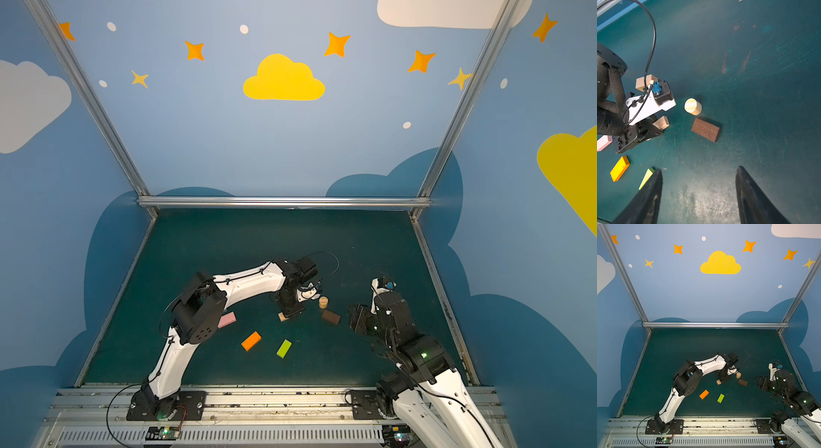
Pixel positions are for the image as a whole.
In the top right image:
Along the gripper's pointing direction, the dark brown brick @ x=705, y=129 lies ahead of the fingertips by 151 millimeters.
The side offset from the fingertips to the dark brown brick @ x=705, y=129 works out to 24 millimeters to the right.
